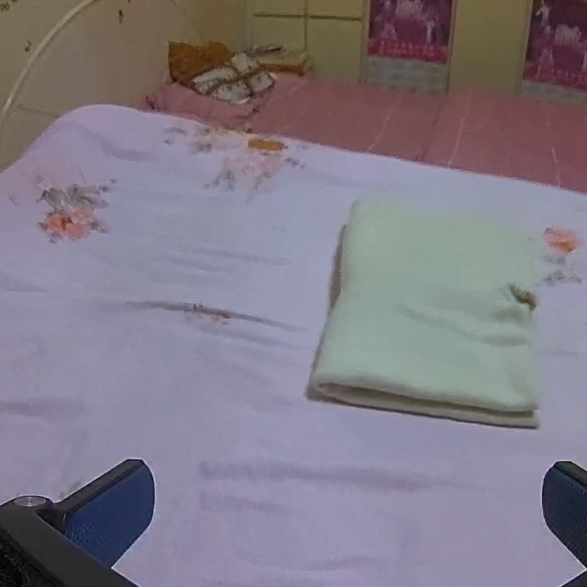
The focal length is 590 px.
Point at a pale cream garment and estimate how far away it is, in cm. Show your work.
Pixel: (433, 315)
Opposite edges: (331, 294), (533, 325)
Apparent size = √((533 − 331)² + (325 − 294)²) = 204 px
True size ≈ 18.5 cm
Depth = focal length × true size / apparent size = 590 × 18.5 / 204 = 53.5 cm
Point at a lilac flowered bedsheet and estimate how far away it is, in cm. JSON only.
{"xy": [72, 377], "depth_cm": 45.8}
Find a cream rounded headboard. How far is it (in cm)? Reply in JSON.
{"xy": [72, 37], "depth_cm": 136.5}
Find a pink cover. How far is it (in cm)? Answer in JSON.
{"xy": [508, 132], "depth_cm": 179.3}
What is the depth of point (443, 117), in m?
1.89
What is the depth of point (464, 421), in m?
0.46
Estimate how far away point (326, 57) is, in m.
2.72
